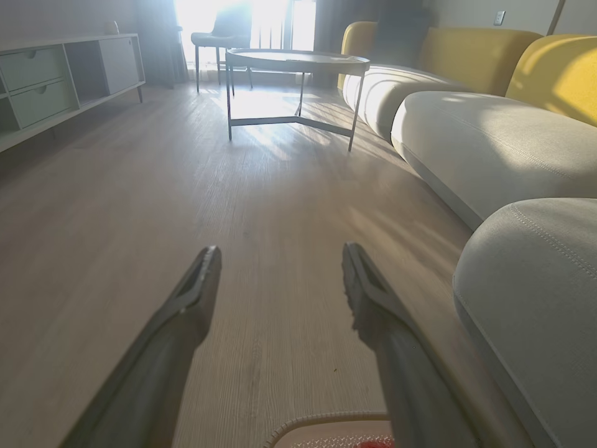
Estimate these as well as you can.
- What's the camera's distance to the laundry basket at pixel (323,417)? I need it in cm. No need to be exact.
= 41
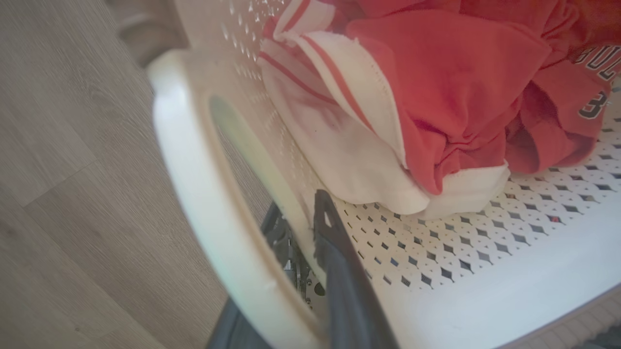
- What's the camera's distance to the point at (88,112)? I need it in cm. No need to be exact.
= 38
